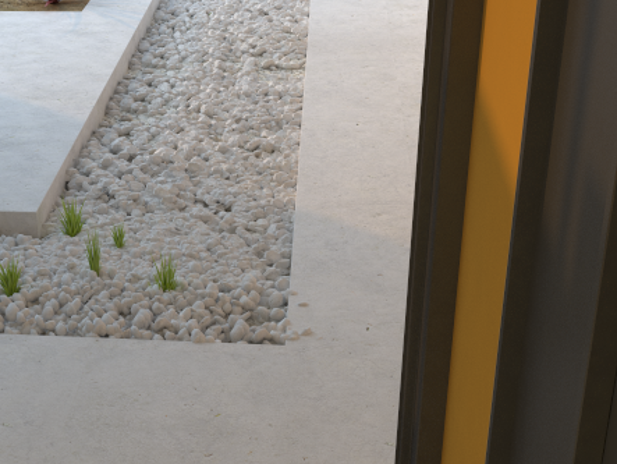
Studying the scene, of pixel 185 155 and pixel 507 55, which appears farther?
pixel 185 155

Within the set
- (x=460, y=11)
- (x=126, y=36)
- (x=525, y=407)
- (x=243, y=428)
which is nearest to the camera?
(x=525, y=407)

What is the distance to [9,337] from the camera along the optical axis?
3275 millimetres

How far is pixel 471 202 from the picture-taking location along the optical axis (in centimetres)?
155

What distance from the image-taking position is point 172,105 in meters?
5.28

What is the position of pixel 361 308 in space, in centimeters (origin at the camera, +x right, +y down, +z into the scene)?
(15, 22, 350)

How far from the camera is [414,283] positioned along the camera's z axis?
175cm

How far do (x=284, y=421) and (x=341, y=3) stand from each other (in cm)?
412

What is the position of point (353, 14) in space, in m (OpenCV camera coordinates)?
(0.22, -1.12, 6.50)

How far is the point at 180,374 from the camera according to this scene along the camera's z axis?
314 centimetres

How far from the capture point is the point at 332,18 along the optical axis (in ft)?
21.0

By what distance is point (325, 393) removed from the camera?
3.08 m

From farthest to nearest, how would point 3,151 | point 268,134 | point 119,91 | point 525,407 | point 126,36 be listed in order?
point 126,36 > point 119,91 > point 268,134 > point 3,151 > point 525,407

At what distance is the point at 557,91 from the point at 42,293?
8.47 ft

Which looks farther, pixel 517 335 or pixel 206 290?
pixel 206 290

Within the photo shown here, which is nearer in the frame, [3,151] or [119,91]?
[3,151]

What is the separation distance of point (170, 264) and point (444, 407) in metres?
1.92

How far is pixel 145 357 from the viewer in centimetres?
321

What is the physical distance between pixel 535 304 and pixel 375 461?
1.67 meters

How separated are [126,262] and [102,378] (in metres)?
0.71

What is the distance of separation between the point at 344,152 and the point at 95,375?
179 cm

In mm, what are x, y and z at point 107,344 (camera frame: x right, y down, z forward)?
(-537, 303, 3260)

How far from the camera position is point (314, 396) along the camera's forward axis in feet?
10.0
